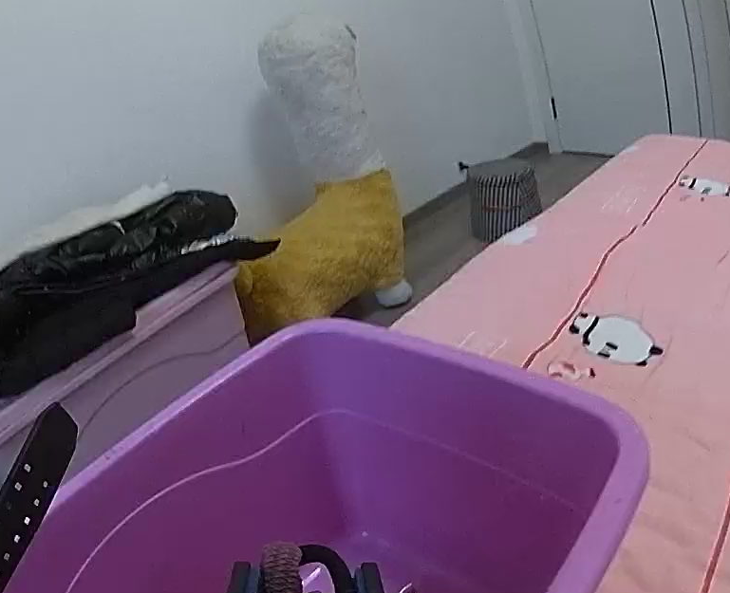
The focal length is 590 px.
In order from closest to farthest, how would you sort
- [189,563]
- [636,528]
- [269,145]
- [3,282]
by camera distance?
1. [189,563]
2. [636,528]
3. [3,282]
4. [269,145]

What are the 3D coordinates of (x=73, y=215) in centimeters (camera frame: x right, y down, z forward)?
(-66.8, -22.2, 125.1)

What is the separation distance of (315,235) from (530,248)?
85.0cm

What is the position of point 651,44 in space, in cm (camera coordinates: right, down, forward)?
(137.2, -130.3, 240.4)

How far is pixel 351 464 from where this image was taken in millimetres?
419

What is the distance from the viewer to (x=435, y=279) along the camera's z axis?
1966 mm

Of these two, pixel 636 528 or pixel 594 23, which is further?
pixel 594 23

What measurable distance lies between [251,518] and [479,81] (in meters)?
2.71

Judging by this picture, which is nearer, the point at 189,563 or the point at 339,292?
the point at 189,563

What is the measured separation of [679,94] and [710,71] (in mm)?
222

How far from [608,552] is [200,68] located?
1.78 m

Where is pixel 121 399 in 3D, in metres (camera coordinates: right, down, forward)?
(-0.473, 0.187, 1.053)

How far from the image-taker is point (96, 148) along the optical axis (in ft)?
4.80

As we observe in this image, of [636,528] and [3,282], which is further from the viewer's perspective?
[3,282]

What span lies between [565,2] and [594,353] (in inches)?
105.00

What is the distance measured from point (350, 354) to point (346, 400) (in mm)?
38

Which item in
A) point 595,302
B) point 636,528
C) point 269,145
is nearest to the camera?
point 636,528

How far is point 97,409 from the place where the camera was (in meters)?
1.01

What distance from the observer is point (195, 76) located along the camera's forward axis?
1.66m

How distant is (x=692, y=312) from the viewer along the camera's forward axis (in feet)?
2.11

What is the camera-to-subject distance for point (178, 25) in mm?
1591

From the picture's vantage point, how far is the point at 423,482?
1.252 feet

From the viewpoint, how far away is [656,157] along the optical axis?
1191 millimetres
